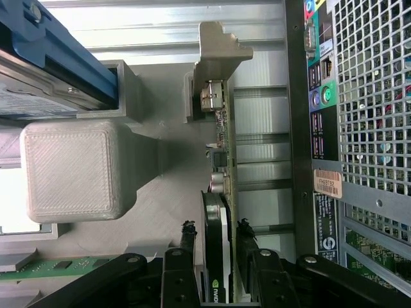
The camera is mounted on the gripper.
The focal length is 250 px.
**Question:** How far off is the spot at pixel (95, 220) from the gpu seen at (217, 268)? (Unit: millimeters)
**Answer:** Approximately 83 millimeters.

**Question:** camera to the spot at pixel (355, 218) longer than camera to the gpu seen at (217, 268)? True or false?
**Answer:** True.

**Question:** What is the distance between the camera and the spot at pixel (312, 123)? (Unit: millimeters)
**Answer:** Approximately 194 millimeters.

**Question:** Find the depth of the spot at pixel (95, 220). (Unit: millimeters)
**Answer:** Approximately 71 millimeters.

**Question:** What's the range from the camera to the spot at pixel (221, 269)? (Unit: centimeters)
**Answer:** Approximately 13.2 centimeters.

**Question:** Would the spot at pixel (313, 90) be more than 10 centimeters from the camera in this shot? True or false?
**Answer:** True.

